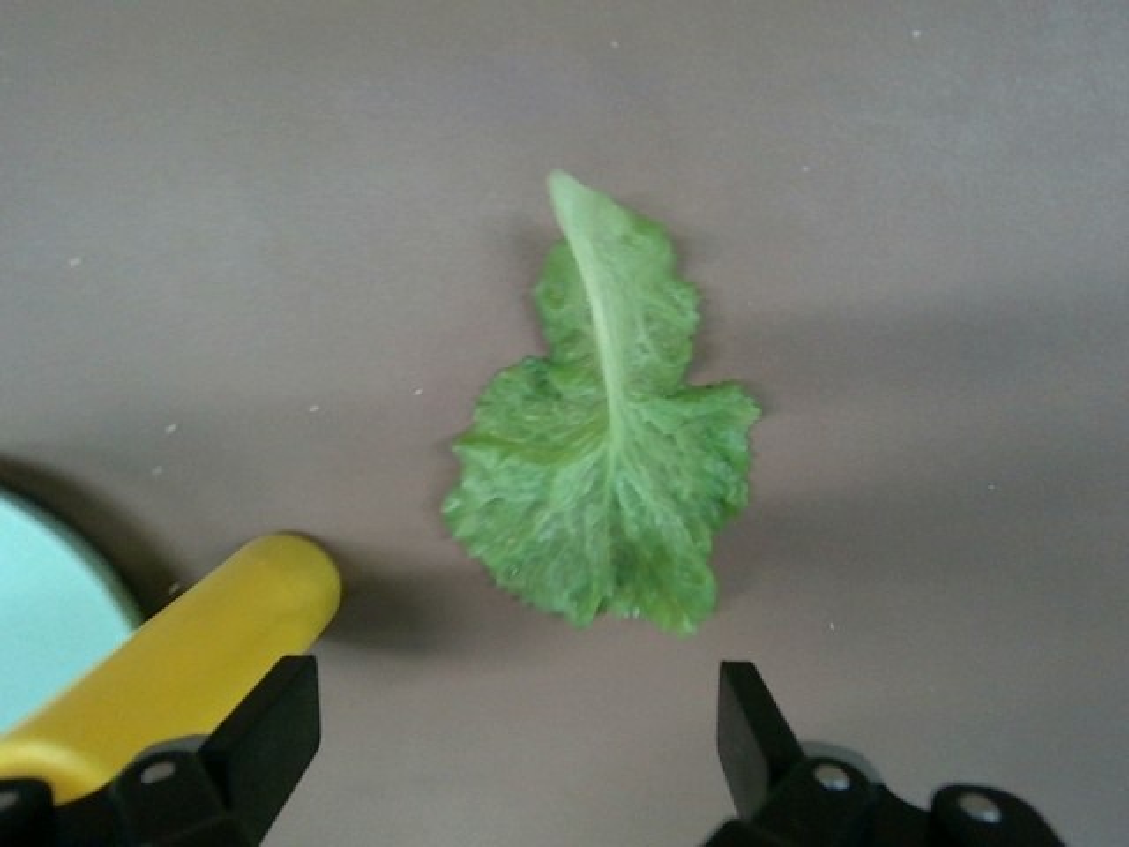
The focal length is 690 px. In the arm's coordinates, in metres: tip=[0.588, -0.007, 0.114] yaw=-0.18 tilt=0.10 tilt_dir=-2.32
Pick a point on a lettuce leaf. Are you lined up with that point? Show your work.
Lettuce leaf: pixel (605, 468)
Going straight down, the gripper lands at: (553, 526)
Gap right in the image ≈ 0.020 m
Gap up in the image ≈ 0.024 m
Image right, in the arm's axes = (cos(yaw), sin(yaw)) = (cos(-0.18), sin(-0.18)) = (0.984, -0.179)
Image up, in the arm's axes = (-sin(yaw), cos(yaw)) = (0.179, 0.984)
Move = gap right × image right + gap up × image up = 0.020 × (0.984, -0.179) + 0.024 × (0.179, 0.984) = (0.024, 0.020) m
Goal = tip + move = (0.588, -0.007) + (0.024, 0.020) = (0.612, 0.013) m
Distance to move = √(0.024² + 0.020²) = 0.031 m
Lined up (within 0.02 m)? 0.031 ≥ 0.02, so no
